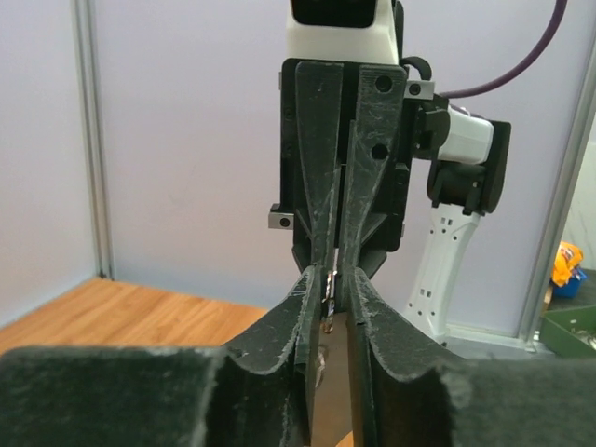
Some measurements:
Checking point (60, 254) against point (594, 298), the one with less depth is point (60, 254).
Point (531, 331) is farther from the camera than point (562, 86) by 12.8 centimetres.
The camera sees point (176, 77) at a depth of 89.8 centimetres.
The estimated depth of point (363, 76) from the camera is 18.5 centimetres.
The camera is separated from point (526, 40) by 69.6 centimetres.
